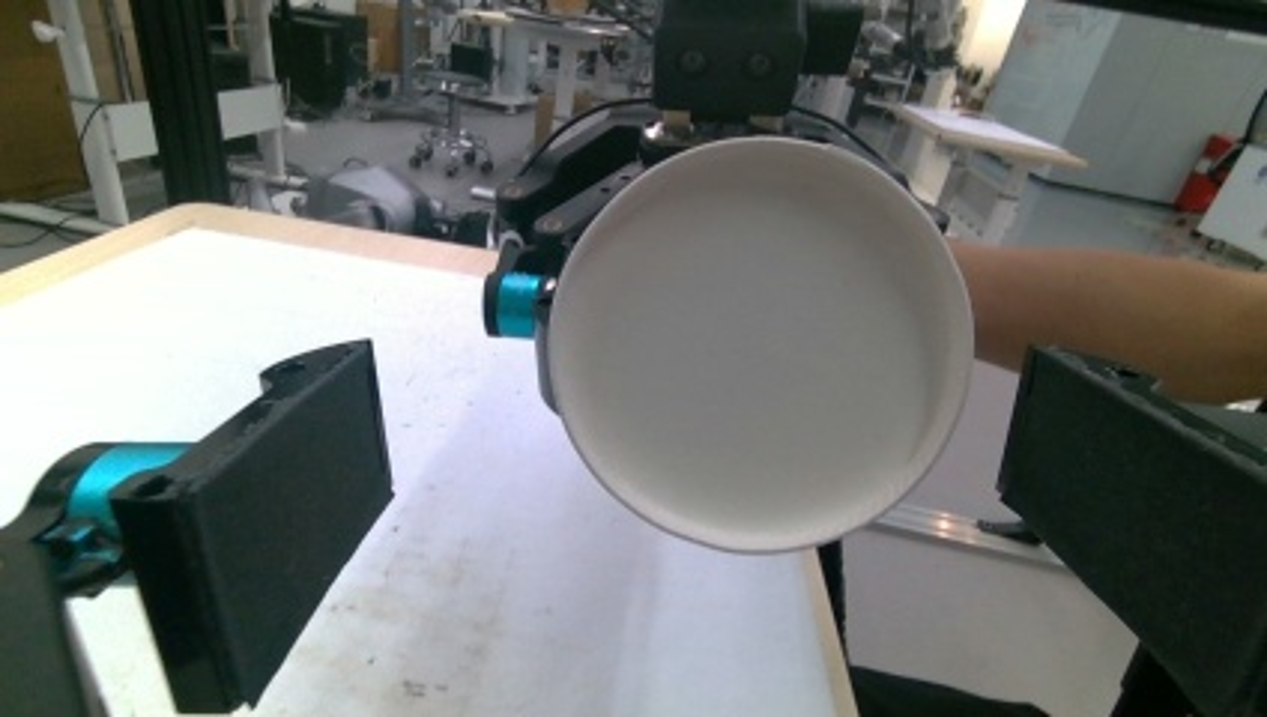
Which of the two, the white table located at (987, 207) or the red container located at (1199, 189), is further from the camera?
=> Farther: the red container
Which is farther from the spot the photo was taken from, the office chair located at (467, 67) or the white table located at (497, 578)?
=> The office chair, it's more distant.
